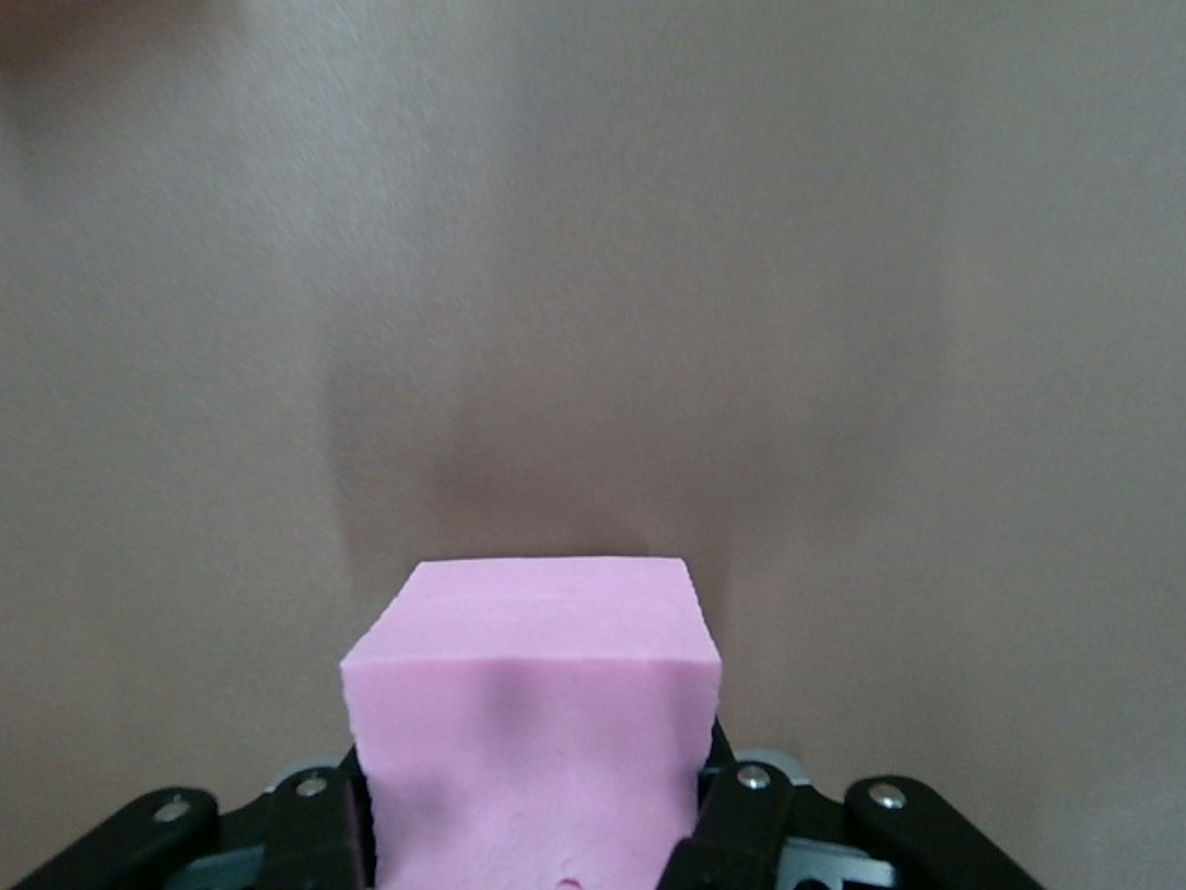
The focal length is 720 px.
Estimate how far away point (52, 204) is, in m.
0.15
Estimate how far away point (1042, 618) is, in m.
0.19
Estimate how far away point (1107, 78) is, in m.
0.17
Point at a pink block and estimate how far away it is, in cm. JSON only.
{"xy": [532, 696], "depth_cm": 11.8}
